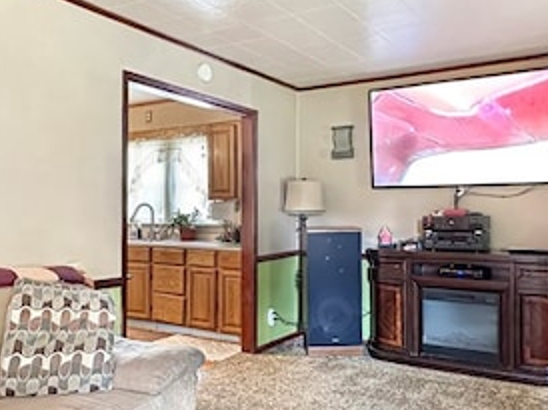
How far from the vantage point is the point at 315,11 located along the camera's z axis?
11.2 feet

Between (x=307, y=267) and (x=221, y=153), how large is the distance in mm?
1581

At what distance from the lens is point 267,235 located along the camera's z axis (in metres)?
4.98

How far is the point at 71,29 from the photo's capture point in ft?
10.4

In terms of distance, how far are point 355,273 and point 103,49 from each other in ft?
8.77

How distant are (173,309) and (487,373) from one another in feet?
9.46

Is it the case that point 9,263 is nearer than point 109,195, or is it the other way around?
point 9,263

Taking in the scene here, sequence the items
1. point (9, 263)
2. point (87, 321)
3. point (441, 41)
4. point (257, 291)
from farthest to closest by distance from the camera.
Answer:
1. point (257, 291)
2. point (441, 41)
3. point (9, 263)
4. point (87, 321)

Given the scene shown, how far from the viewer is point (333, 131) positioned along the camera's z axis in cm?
532

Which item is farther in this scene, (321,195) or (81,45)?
(321,195)

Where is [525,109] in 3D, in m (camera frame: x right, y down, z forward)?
(1.87, -0.72, 4.41)

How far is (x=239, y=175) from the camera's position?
5.47 meters

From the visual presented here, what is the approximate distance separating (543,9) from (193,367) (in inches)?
113

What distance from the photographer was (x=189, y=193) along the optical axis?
617 centimetres

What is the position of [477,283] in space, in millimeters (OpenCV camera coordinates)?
(1451, 568, 4191)

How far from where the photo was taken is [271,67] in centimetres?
471

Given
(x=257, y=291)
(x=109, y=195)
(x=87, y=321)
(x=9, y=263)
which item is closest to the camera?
(x=87, y=321)

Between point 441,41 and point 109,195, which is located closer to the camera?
point 109,195

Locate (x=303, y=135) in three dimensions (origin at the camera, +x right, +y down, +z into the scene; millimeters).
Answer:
(259, -660, 5473)

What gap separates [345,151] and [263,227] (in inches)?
41.7

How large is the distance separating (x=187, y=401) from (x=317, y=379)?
1733 mm

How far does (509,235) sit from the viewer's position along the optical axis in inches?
179

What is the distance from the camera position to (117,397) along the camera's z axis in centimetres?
219
